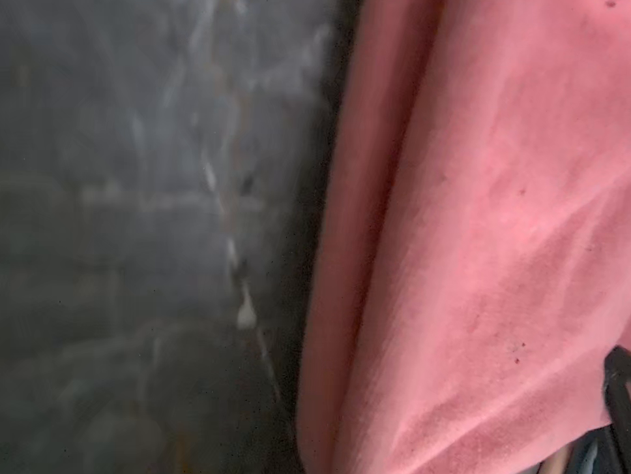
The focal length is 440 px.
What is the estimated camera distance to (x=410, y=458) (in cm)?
10.9

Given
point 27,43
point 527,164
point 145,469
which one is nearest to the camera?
point 27,43

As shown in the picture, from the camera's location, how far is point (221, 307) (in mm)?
67

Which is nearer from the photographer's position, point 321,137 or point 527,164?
point 321,137

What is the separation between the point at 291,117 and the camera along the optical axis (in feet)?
0.21

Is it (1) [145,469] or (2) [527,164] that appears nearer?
(1) [145,469]

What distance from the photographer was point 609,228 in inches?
6.03

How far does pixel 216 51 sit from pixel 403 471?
10.1 cm

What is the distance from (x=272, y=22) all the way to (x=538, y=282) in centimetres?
9.9

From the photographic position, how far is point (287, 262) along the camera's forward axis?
0.241 feet

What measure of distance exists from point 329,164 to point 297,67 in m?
0.01

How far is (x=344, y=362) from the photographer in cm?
7.7

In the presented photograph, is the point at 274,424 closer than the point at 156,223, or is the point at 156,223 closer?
the point at 156,223

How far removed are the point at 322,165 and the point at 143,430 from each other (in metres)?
0.05

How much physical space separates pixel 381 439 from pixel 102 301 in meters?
0.05

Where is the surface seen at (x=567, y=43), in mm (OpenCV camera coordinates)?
(49, -35, 85)

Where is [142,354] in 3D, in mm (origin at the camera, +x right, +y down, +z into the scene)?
(-23, 15, 59)

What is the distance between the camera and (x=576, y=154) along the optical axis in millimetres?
101

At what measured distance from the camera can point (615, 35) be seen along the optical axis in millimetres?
94

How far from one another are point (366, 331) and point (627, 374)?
8.21 inches

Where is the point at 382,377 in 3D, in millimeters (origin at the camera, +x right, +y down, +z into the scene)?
(12, 23, 75)

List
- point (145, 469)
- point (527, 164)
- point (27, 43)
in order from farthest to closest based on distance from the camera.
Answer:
point (527, 164) > point (145, 469) > point (27, 43)

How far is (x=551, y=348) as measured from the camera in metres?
0.14
